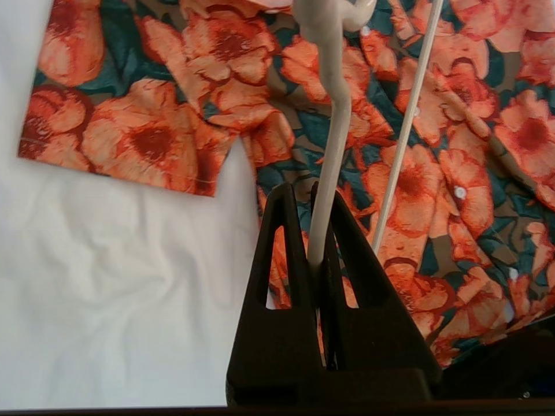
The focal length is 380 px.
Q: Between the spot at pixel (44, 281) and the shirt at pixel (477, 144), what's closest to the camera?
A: It looks like the spot at pixel (44, 281) is nearer.
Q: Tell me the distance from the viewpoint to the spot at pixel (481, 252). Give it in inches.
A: Estimated at 16.5 inches.
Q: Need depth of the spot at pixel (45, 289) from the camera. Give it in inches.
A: Roughly 12.3 inches.
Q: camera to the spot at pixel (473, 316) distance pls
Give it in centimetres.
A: Around 40.3 centimetres.
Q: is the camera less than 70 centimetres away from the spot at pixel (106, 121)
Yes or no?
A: yes
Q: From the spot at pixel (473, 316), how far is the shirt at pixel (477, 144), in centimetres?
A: About 19.3 centimetres, straight-line.
